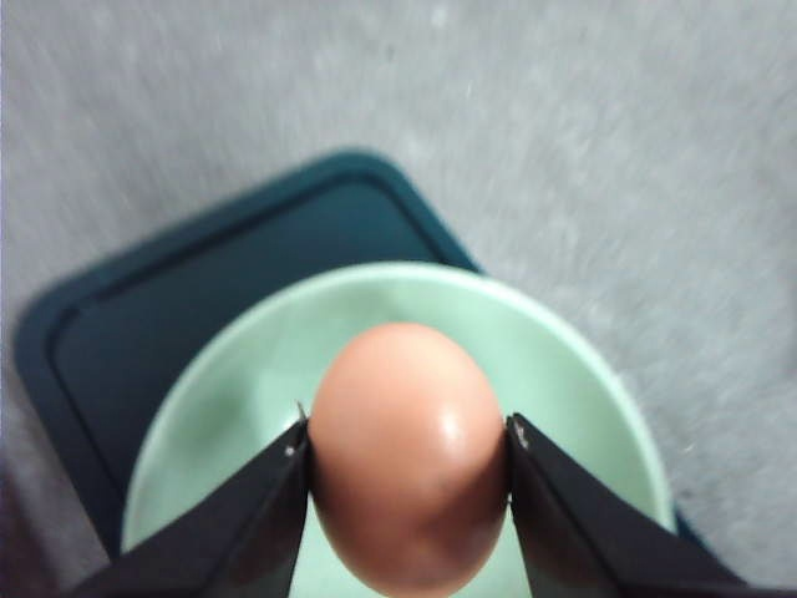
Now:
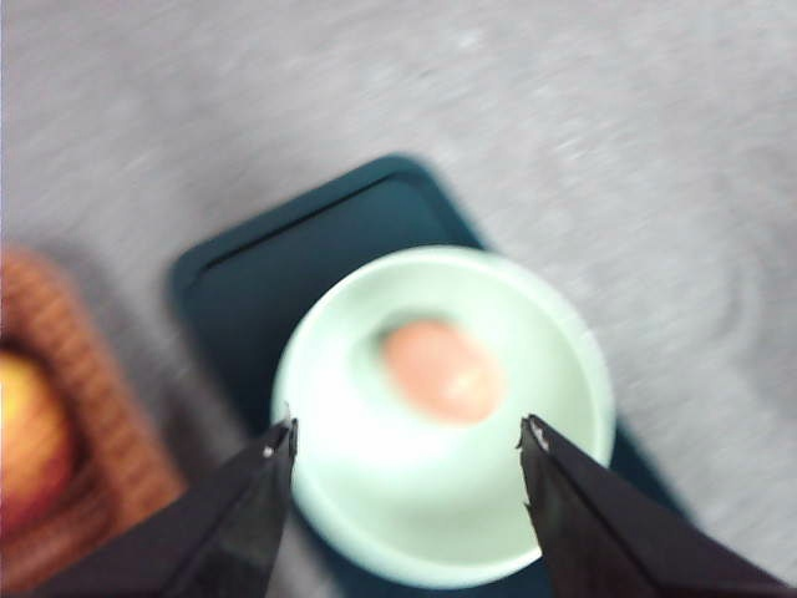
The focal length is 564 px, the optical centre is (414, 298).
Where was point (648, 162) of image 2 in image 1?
[673, 154]
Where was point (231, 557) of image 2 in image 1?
on the gripper
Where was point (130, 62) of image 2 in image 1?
[6, 48]
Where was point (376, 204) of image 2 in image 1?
[326, 214]
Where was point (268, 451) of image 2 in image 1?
on the gripper
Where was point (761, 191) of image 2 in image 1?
out of view
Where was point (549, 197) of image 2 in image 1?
[553, 199]
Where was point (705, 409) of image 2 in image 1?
[784, 474]
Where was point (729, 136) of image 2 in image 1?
[767, 121]
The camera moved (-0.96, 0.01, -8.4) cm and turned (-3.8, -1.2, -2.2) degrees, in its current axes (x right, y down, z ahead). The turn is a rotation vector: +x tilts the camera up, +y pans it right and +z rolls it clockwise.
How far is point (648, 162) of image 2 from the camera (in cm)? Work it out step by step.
Same point in image 1: (673, 154)
Lens distortion: small
Without the rotation = (673, 154) rotated by (3.8, 1.2, 2.2) degrees = (699, 122)
Shift in x = 699 - 648 = 51 px
Pixels from centre = 699 - 414 = 285 px
Depth = (focal length × move right - pixels from centre × move ahead) / shift = (564 × (-0.96) - 285 × (-8.4)) / 51 = (-541.44 - (-2394)) / 51 = 1852.56 / 51 = 36.3 cm
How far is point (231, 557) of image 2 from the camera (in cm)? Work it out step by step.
Same point in image 1: it moves with the camera, so can't triangulate
Estimated depth ≈ 9.2 cm
